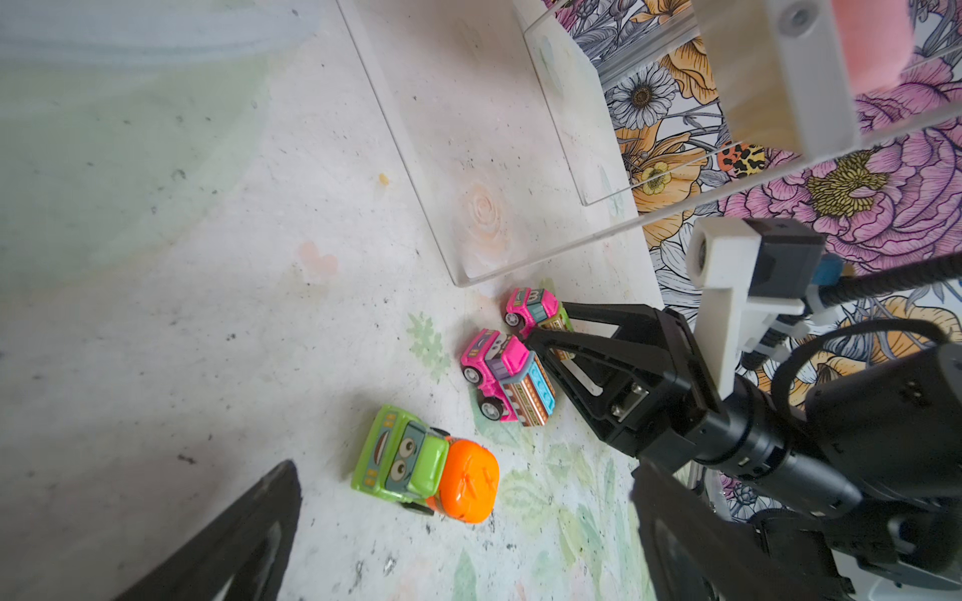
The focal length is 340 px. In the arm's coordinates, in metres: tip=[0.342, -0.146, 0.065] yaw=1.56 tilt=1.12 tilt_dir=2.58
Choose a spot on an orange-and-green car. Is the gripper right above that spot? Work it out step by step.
Orange-and-green car: pixel (419, 468)
Going straight down, the gripper lands at: (387, 477)
Error right in the picture ≈ 0.007 m
Error up in the picture ≈ 0.002 m
Picture right, in the arm's axes = (cos(yaw), sin(yaw)) = (cos(1.56), sin(1.56)) = (0.011, 1.000)
Picture up, in the arm's axes = (-sin(yaw), cos(yaw)) = (-1.000, 0.011)
Move = error right × picture right + error up × picture up = 0.007 × (0.011, 1.000) + 0.002 × (-1.000, 0.011) = (-0.002, 0.007) m
Goal = tip + move = (0.342, -0.146) + (-0.002, 0.007) = (0.340, -0.139) m
Length of the move = √((-0.002)² + 0.007²) = 0.007 m
Lined up (within 0.02 m)? 0.007 < 0.02, so yes
